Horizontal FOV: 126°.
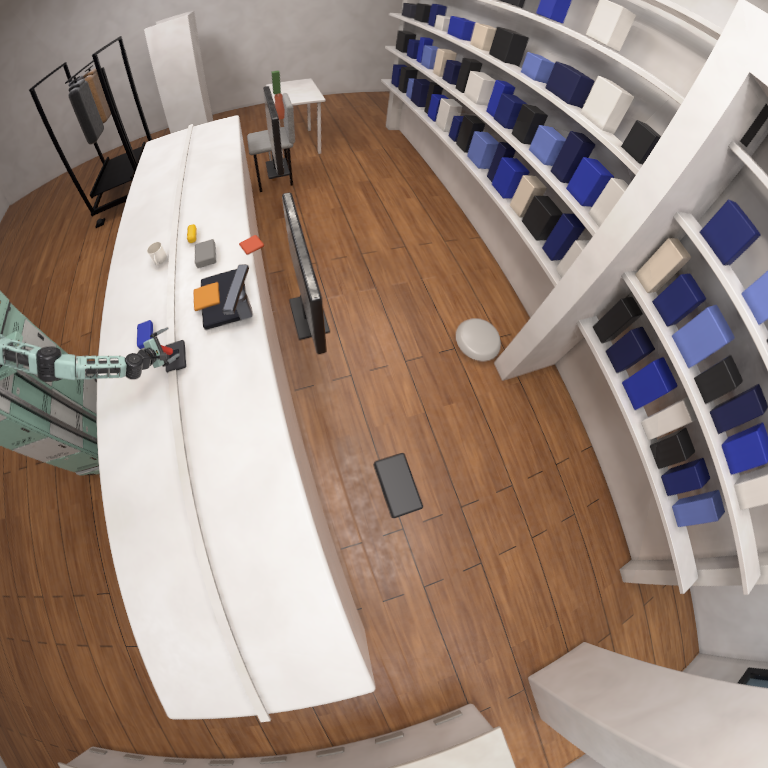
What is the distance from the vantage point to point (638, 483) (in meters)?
1.877

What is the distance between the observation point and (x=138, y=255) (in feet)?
5.142

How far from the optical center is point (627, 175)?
136.3cm

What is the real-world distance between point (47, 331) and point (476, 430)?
3.889 m

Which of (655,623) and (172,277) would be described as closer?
(172,277)

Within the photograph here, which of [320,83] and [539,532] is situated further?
[320,83]

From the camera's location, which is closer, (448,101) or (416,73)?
(448,101)

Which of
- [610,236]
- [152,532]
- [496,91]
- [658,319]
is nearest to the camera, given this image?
[152,532]

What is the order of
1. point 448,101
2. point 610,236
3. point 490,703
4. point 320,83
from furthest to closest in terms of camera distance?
point 320,83, point 448,101, point 490,703, point 610,236

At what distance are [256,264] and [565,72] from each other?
80.76 inches

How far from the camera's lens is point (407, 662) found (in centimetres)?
164.2

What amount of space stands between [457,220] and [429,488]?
2478mm

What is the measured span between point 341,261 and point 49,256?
356.9 cm

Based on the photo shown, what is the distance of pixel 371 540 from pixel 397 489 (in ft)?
3.044

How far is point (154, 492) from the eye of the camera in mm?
1129

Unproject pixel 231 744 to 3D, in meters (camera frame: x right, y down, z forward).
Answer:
(-0.989, 2.338, 1.237)

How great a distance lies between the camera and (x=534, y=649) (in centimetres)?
170.2

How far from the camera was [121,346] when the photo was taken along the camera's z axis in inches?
53.05

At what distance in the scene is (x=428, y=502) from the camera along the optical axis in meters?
2.059

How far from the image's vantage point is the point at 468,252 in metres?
2.920

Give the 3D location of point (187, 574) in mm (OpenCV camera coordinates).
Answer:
(-732, 710, 1028)

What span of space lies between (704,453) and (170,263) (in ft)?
10.114

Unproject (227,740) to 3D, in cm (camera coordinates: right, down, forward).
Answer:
(-101.3, 230.9, 124.7)
